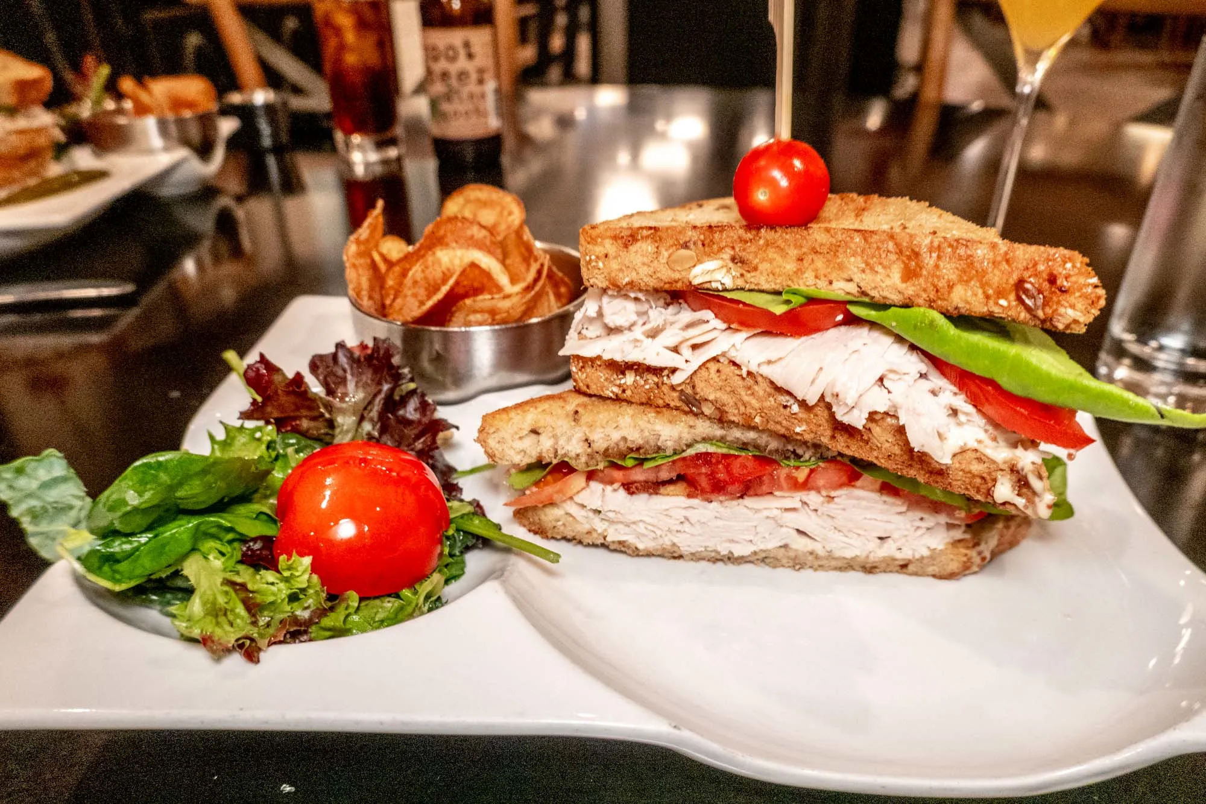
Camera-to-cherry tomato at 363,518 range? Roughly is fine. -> 19 cm
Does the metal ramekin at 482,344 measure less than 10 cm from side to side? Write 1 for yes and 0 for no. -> 1
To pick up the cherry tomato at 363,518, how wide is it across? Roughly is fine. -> 3 cm
